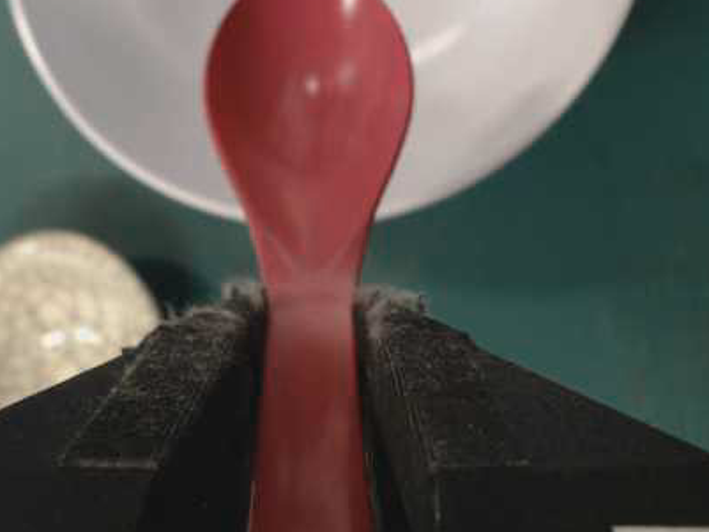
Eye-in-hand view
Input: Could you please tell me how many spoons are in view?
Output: One spoon
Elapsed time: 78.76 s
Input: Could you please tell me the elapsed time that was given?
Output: 78.76 s
Input: Distance between point 692,59 and the spot at 48,317 please
(Unit: inches)
Output: 7.7
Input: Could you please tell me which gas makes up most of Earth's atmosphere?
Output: Nitrogen
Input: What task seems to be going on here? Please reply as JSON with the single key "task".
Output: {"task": "moving a red spoon near a white dish"}
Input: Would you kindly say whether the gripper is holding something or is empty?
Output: The gripper is holding something between its jaws.
